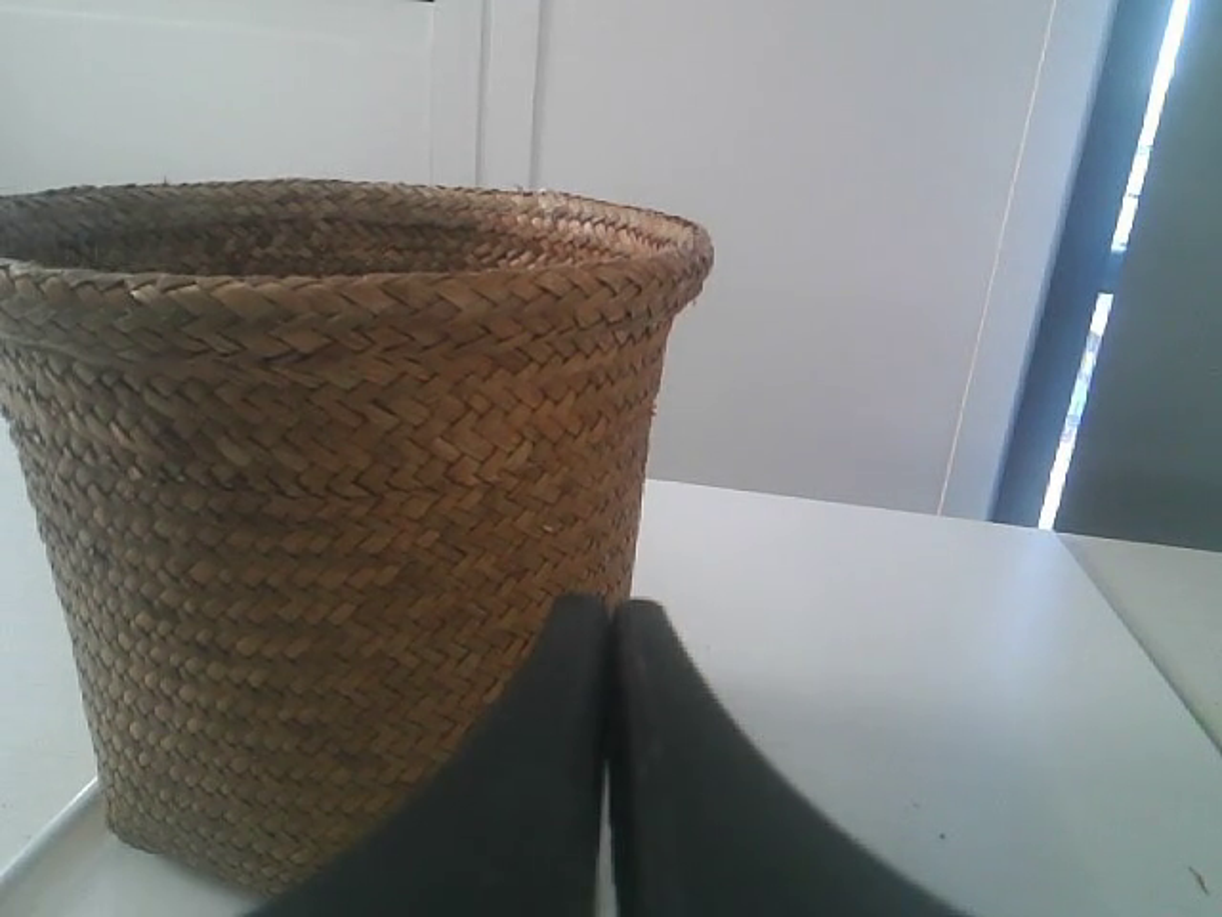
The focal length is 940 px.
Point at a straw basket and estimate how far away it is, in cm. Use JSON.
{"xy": [329, 421], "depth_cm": 25.0}
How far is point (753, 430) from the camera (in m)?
0.881
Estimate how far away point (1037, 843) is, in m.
0.395
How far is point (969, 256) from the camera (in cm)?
80.5
